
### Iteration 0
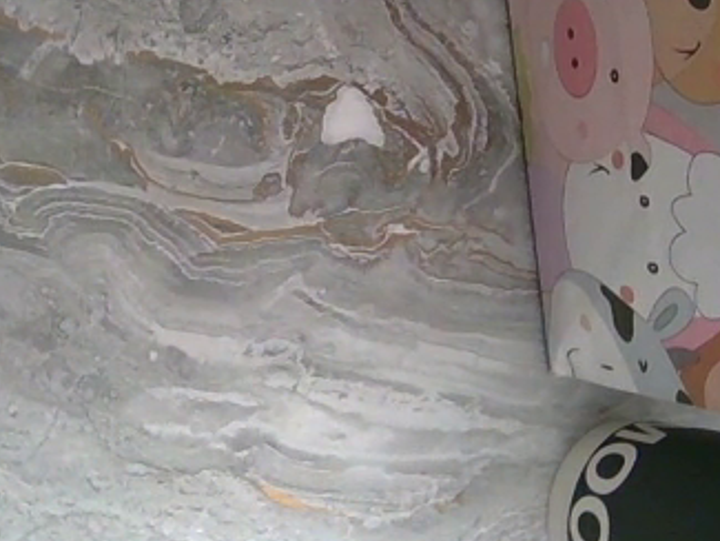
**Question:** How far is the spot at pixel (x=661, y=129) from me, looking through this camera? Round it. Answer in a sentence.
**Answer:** The spot at pixel (x=661, y=129) has a depth from the camera of 23 cm.

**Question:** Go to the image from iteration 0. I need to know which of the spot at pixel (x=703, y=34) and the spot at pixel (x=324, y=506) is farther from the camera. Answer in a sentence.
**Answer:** Between the spot at pixel (x=703, y=34) and the spot at pixel (x=324, y=506), the more distant from the lens is the spot at pixel (x=324, y=506).


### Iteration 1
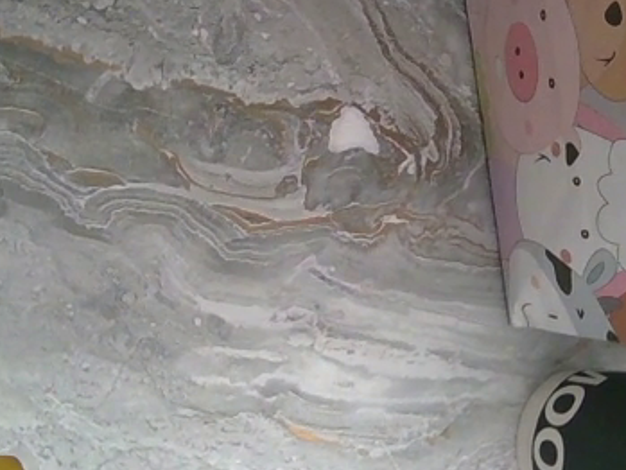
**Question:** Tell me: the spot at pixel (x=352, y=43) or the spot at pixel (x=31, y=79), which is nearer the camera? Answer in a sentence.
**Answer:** When the spot at pixel (x=352, y=43) and the spot at pixel (x=31, y=79) are compared by distance to the camera, the closer is the spot at pixel (x=31, y=79).


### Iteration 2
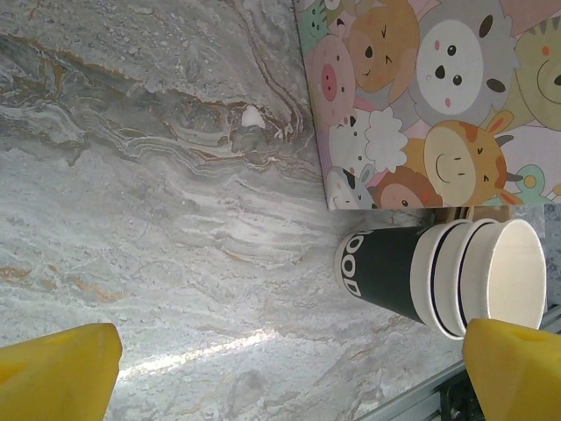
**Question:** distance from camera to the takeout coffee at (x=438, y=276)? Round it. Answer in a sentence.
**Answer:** The range from the camera to the takeout coffee at (x=438, y=276) is 23 cm.

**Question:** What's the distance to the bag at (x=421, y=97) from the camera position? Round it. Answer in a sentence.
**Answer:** In this image, the depth of the bag at (x=421, y=97) is roughly 21 cm.

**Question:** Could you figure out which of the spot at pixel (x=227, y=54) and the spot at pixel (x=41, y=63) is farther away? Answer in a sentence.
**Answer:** Of the two, the spot at pixel (x=227, y=54) and the spot at pixel (x=41, y=63), the farther is the spot at pixel (x=227, y=54).

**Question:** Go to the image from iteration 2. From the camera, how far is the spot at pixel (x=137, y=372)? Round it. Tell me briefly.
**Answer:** The depth of the spot at pixel (x=137, y=372) is 23 cm.

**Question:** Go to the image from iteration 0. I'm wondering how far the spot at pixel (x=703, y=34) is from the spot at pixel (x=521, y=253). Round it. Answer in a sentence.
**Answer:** A string stretched from the spot at pixel (x=521, y=253) to the spot at pixel (x=703, y=34) would measure 10 cm.

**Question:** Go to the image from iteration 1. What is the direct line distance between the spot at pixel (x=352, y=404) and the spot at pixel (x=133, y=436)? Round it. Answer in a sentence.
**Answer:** The distance of the spot at pixel (x=352, y=404) from the spot at pixel (x=133, y=436) is about 8 cm.

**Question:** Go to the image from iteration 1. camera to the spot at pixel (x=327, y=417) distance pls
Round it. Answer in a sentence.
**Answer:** Measured from the camera, the spot at pixel (x=327, y=417) is 26 cm away.

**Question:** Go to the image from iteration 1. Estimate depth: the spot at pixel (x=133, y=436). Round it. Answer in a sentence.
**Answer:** The camera is separated from the spot at pixel (x=133, y=436) by 23 cm.

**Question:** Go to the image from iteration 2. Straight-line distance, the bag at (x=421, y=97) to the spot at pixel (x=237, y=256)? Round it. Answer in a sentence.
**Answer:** Going straight from the bag at (x=421, y=97) to the spot at pixel (x=237, y=256) covers 17 cm.

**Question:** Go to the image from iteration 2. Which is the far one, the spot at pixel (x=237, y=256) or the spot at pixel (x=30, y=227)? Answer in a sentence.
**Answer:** For the spot at pixel (x=237, y=256) versus the spot at pixel (x=30, y=227), the deeper object is the spot at pixel (x=237, y=256).

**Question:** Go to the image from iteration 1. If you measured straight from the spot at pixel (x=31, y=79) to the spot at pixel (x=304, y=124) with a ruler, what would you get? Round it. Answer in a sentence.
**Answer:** In the real scene, the spot at pixel (x=31, y=79) and the spot at pixel (x=304, y=124) are separated by 9 cm, point to point.

